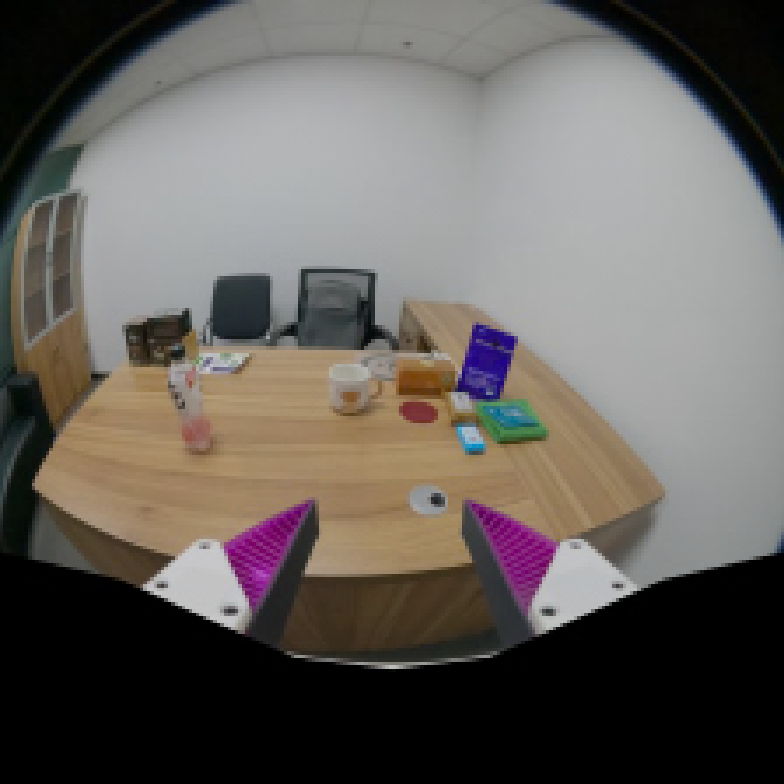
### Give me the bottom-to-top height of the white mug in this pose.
It stands 8.8 cm high.

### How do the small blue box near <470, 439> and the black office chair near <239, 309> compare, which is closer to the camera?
Looks like the small blue box.

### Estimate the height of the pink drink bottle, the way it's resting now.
Its top is 20.4 cm up.

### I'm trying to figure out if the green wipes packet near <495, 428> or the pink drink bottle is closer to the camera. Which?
The pink drink bottle, it seems.

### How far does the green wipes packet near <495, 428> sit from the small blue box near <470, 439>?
Approximately 7.8 cm.

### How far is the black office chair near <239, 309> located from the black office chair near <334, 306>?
Straight line: 62.6 cm.

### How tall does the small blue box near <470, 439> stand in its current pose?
It's 2.1 cm tall.

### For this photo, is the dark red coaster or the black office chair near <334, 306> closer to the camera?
Should be the dark red coaster.

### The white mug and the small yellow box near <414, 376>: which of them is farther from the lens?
The small yellow box is further away.

